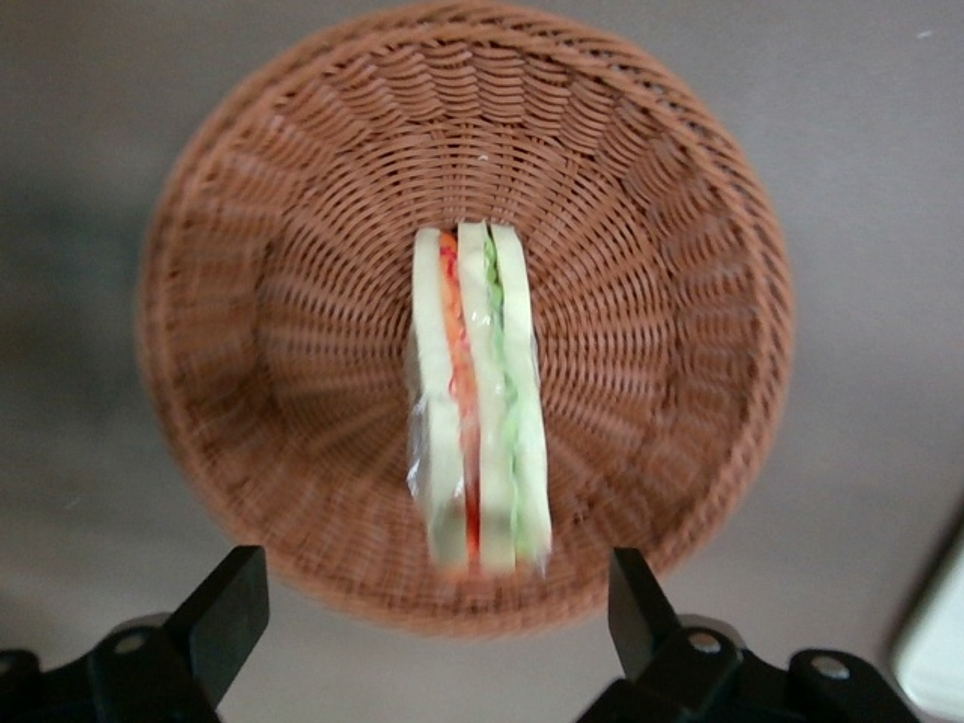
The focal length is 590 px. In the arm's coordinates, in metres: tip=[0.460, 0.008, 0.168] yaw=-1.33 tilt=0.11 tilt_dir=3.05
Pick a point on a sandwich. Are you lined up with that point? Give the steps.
Sandwich: at (479, 401)
Spot straight below the gripper: (457, 471)
Offset right in the picture ~ 0.008 m
Offset up in the picture ~ 0.023 m
Picture right, in the arm's axes = (cos(yaw), sin(yaw)) = (cos(-1.33), sin(-1.33)) = (0.238, -0.971)
Picture up, in the arm's axes = (-sin(yaw), cos(yaw)) = (0.971, 0.238)
Move = offset right * picture right + offset up * picture up = 0.008 * (0.238, -0.971) + 0.023 * (0.971, 0.238) = (0.024, -0.002) m
Target = tip + move = (0.460, 0.008) + (0.024, -0.002) = (0.484, 0.006) m
Length of the move = sqrt(0.024**2 + (-0.002)**2) = 0.024 m
Lined up (within 0.02 m)? 0.024 >= 0.02, so no
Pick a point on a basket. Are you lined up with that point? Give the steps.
Basket: at (271, 226)
Spot straight below the gripper: (457, 471)
Offset right in the picture ~ -0.097 m
Offset up in the picture ~ 0.088 m
Picture right, in the arm's axes = (cos(yaw), sin(yaw)) = (cos(-1.33), sin(-1.33)) = (0.238, -0.971)
Picture up, in the arm's axes = (-sin(yaw), cos(yaw)) = (0.971, 0.238)
Move = offset right * picture right + offset up * picture up = -0.097 * (0.238, -0.971) + 0.088 * (0.971, 0.238) = (0.062, 0.115) m
Target = tip + move = (0.460, 0.008) + (0.062, 0.115) = (0.522, 0.123) m
Length of the move = sqrt(0.062**2 + 0.115**2) = 0.131 m
Lined up (within 0.02 m)? 0.131 >= 0.02, so no
